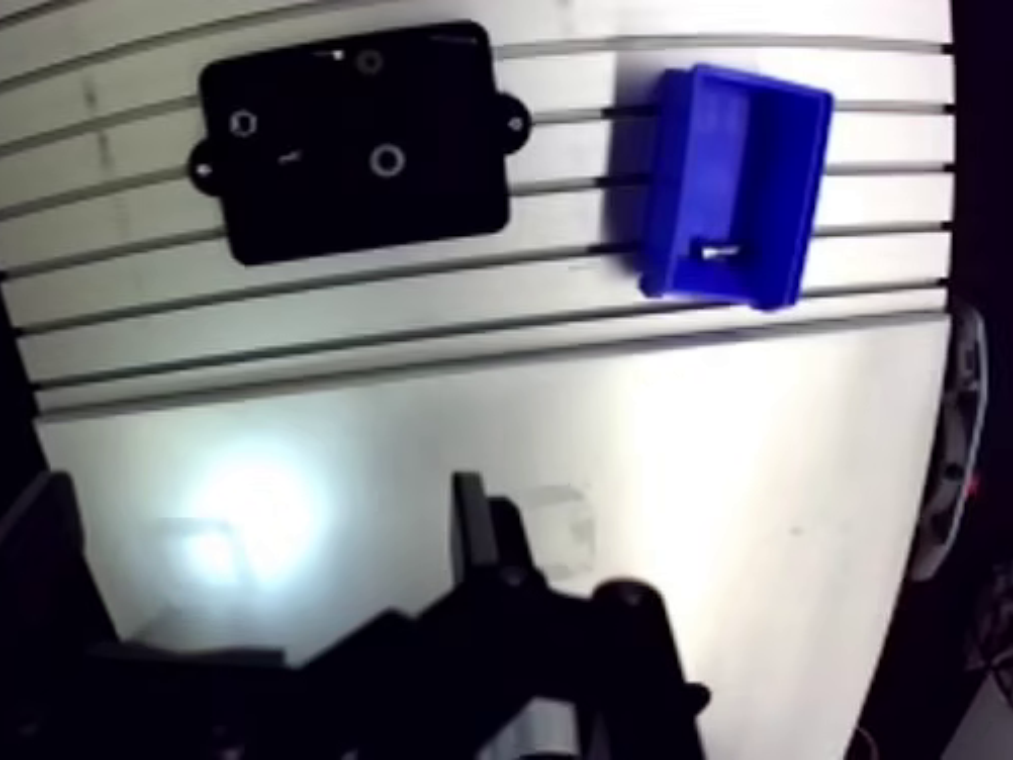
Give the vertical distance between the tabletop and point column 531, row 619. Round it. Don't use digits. Eighteen inches.
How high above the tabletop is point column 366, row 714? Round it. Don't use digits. Nineteen inches.
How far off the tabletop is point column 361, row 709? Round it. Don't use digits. Nineteen inches.
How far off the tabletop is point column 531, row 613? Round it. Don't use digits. Eighteen inches.
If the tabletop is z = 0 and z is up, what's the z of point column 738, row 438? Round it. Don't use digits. Zero inches.
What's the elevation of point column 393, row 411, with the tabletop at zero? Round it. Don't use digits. Zero inches.
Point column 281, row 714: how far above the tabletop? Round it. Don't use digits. Nineteen inches.
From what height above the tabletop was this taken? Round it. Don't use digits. Twenty-two inches.
